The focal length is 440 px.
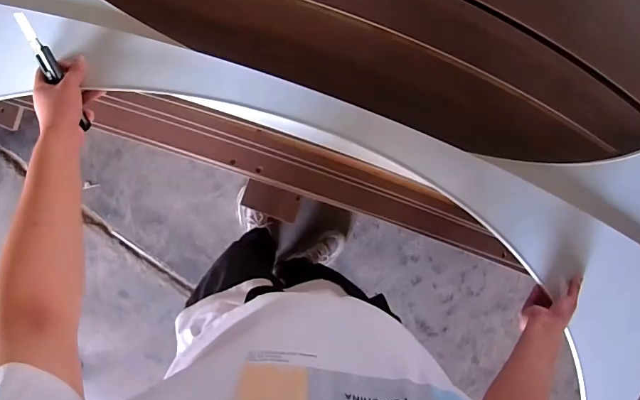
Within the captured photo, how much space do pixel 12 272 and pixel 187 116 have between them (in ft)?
1.161

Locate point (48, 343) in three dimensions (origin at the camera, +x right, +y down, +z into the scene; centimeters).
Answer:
(-23.9, 13.7, 32.7)

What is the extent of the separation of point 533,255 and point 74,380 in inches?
26.57

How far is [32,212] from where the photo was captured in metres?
0.396

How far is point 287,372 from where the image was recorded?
29.3 centimetres

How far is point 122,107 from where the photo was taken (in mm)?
614

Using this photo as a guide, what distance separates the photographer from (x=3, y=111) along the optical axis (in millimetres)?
709

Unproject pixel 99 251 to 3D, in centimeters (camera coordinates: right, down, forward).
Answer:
(-76.0, 18.8, 138.1)

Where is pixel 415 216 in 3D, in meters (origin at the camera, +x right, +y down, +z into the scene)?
(0.160, 0.027, 0.715)

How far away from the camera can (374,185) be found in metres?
0.677

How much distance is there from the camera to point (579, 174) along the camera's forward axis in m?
0.678

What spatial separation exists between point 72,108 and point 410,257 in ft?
4.400

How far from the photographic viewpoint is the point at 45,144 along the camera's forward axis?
0.446m

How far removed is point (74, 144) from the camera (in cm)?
47.9

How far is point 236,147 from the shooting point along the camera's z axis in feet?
2.208
